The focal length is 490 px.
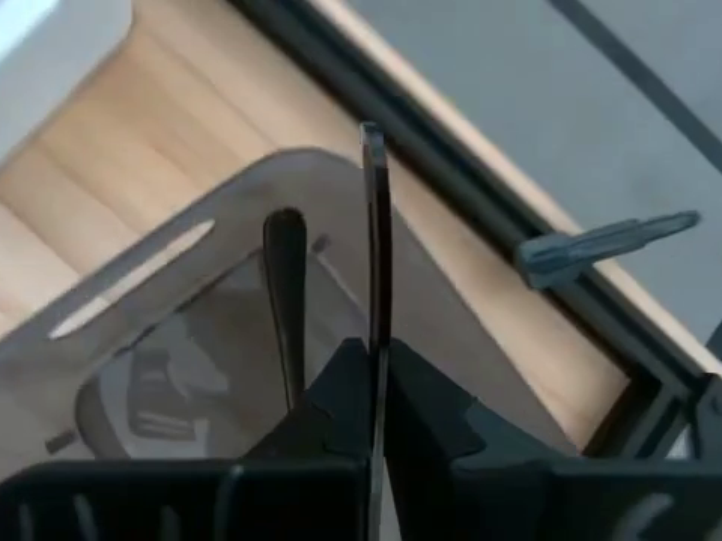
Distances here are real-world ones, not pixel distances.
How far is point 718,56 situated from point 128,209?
5.428 feet

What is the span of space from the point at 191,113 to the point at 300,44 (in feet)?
0.18

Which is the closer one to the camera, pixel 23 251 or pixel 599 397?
pixel 23 251

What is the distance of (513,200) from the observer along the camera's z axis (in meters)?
0.22

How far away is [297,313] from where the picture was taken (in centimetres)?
19.9

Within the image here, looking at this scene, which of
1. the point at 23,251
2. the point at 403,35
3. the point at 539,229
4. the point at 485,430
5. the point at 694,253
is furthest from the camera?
the point at 694,253

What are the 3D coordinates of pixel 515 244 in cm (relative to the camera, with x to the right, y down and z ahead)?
(6.8, -1.2, 22.0)

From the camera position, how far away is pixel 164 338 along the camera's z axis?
0.643 ft

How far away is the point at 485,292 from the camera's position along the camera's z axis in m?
0.23

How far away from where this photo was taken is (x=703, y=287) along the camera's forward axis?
49.55 inches

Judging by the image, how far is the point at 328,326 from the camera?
0.21 metres

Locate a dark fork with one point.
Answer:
[372,257]

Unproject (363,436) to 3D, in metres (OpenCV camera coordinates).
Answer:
(0.000, 0.022, 0.064)

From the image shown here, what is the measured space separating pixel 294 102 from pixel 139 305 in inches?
4.42

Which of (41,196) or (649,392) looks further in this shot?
(649,392)

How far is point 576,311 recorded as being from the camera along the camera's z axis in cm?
23.1

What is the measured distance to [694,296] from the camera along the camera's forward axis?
1249 mm

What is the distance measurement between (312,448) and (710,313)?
1481 millimetres
